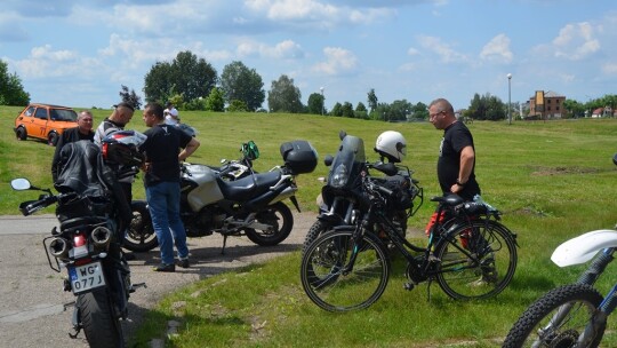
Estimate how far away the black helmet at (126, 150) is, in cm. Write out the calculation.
Edge pixels: (101, 142), (145, 142)
True size ≈ 37.2 cm
Size in pixels = 145 - 101 = 44 px
Focal length ≈ 680 px
Depth = focal length × true size / size in pixels = 680 × 37.2 / 44 = 574.9 cm
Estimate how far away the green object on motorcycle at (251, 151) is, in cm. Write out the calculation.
Edge pixels: (246, 142), (254, 160)
True size ≈ 28.3 cm
Size in pixels = √((254 - 246)² + (160 - 142)²) = 20 px
Depth = focal length × true size / size in pixels = 680 × 28.3 / 20 = 962.2 cm
